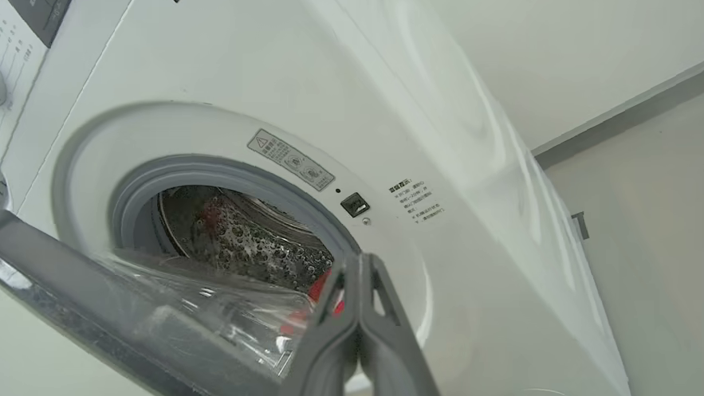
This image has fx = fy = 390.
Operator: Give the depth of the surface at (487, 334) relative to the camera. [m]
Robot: 0.424 m
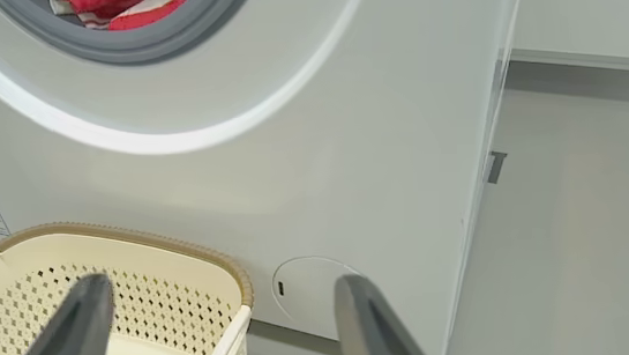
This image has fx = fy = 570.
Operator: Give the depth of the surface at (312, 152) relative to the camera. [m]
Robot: 0.463 m
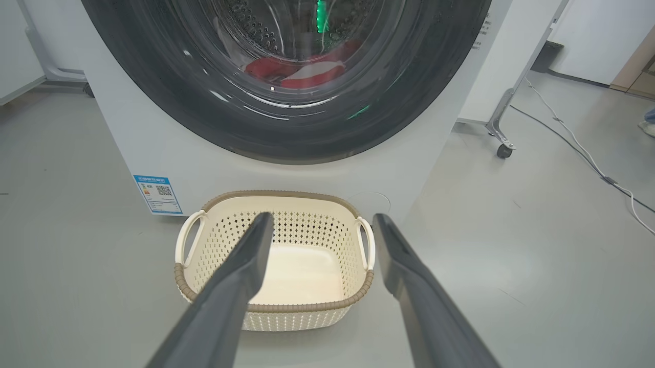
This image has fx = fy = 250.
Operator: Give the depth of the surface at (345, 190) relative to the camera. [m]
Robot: 0.518 m
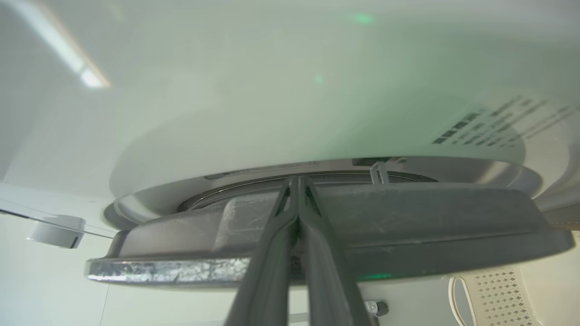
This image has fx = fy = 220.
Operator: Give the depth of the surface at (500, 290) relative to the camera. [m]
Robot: 0.425 m
